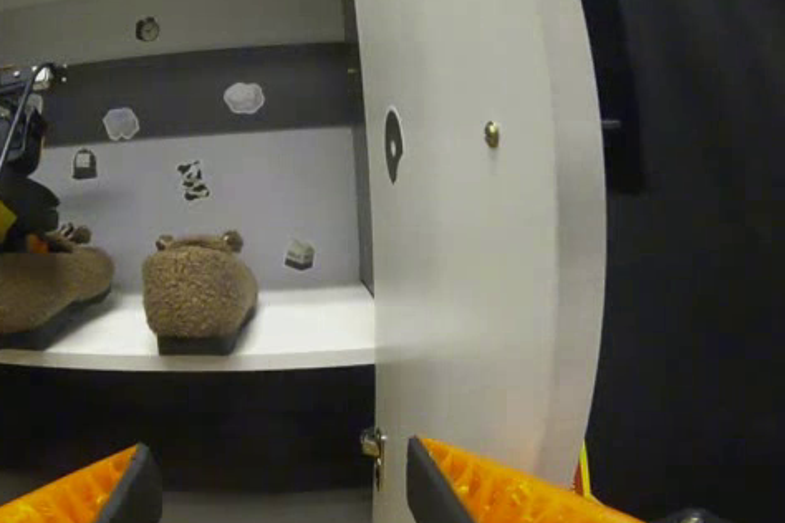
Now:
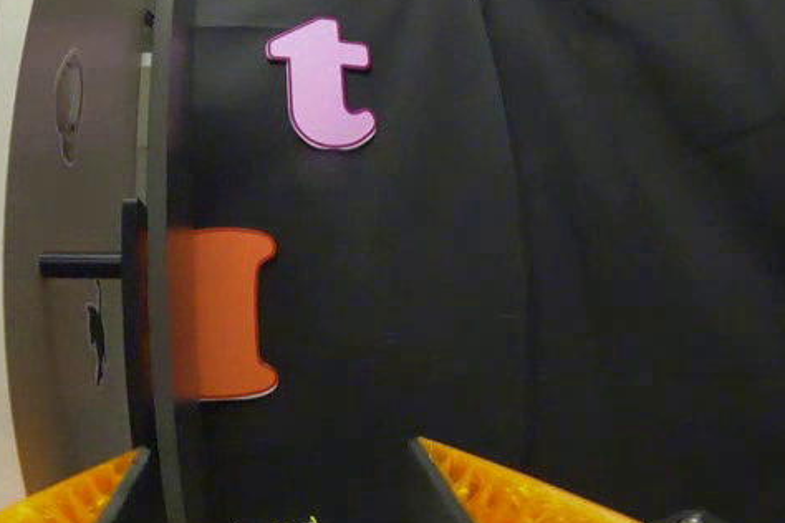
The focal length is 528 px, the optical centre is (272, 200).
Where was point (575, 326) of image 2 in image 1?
[694, 176]
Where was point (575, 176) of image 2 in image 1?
[688, 35]
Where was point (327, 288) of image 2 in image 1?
hidden
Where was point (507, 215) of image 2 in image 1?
[630, 67]
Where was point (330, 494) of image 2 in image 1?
hidden
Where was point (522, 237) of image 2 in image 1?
[642, 90]
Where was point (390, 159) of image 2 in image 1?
hidden
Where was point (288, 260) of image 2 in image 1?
hidden
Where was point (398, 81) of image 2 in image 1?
out of view
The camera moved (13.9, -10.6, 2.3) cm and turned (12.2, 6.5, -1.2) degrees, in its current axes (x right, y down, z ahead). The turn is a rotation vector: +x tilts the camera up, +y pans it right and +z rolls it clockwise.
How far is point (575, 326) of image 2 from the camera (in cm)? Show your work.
Match in image 1: (694, 176)
Lens distortion: too large to triangulate
Depth ≈ 70.1 cm
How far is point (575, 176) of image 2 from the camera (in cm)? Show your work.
Match in image 1: (688, 35)
Lens distortion: too large to triangulate
Depth ≈ 73.5 cm
